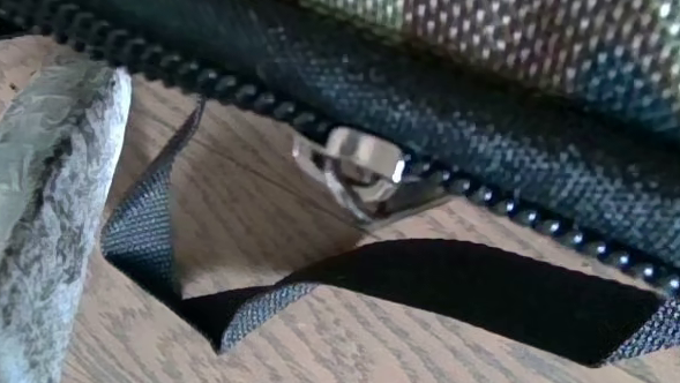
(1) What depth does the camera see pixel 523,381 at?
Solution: 24 centimetres
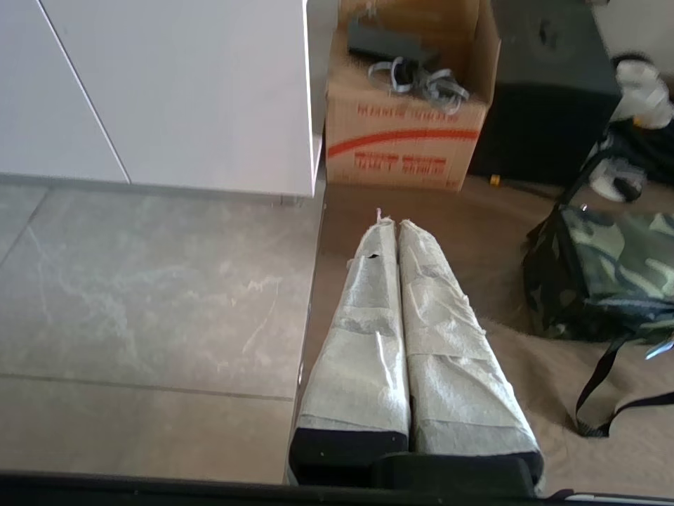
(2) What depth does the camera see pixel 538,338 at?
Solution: 82 centimetres
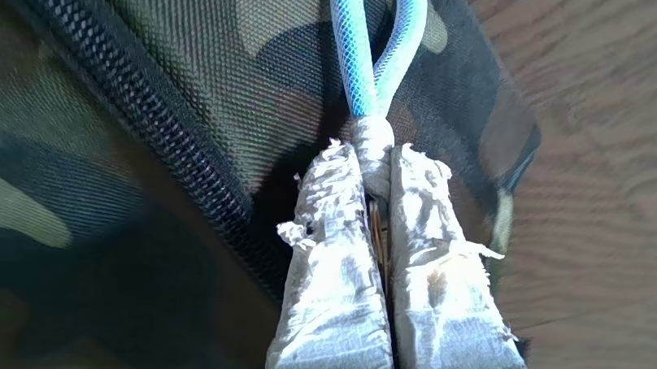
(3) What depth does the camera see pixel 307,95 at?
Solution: 13 centimetres
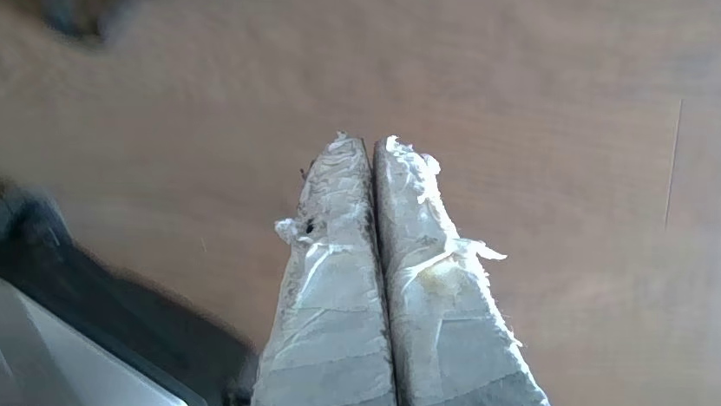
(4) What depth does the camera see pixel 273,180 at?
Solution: 57 centimetres
